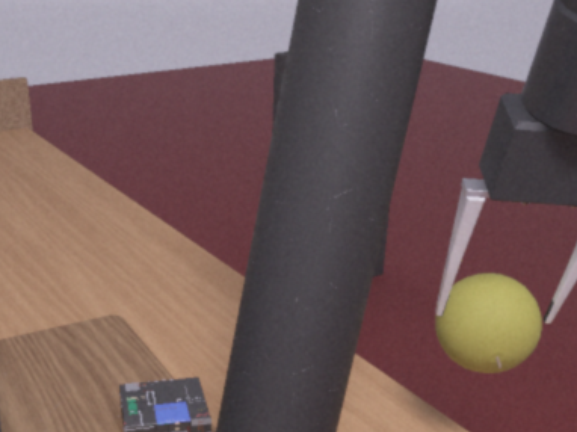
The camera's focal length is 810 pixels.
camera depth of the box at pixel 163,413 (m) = 0.746
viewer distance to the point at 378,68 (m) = 0.398
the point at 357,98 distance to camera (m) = 0.399
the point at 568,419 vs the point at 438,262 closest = point at 568,419
